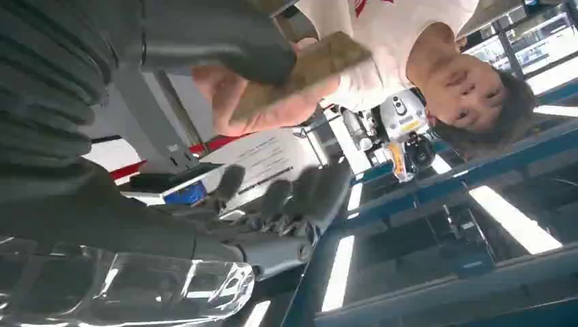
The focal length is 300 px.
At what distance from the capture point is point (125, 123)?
1.344 metres

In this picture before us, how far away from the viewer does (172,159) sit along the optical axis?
1301 mm
